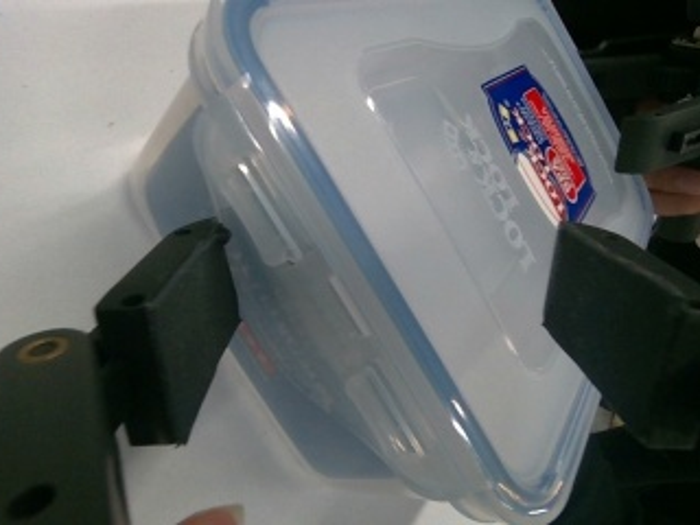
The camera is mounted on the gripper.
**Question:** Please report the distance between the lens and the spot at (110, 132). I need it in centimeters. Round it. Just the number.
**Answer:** 13

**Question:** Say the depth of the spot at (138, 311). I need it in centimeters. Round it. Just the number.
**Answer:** 7

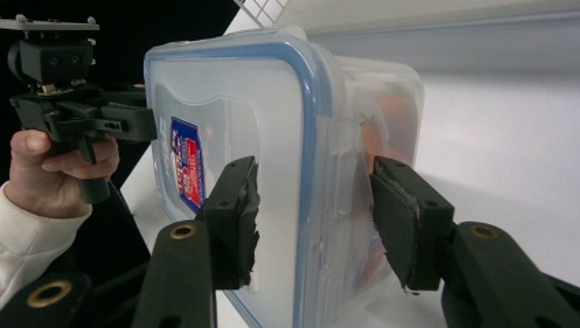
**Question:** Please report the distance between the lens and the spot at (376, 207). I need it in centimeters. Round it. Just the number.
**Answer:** 9

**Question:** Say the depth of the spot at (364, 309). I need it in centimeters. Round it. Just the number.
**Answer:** 17

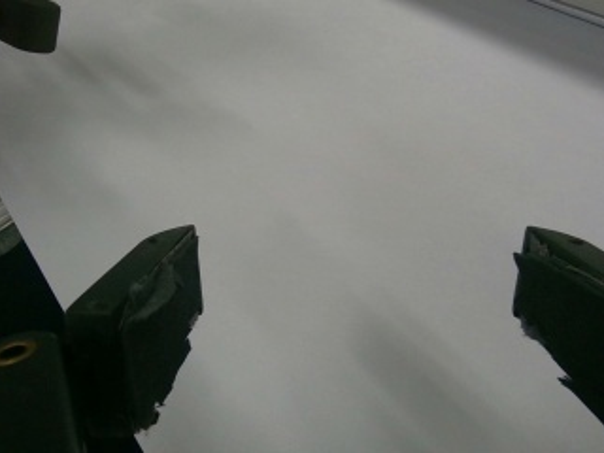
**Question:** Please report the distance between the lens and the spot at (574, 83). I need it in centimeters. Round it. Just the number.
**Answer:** 21

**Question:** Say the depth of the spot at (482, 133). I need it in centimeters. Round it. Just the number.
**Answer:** 20

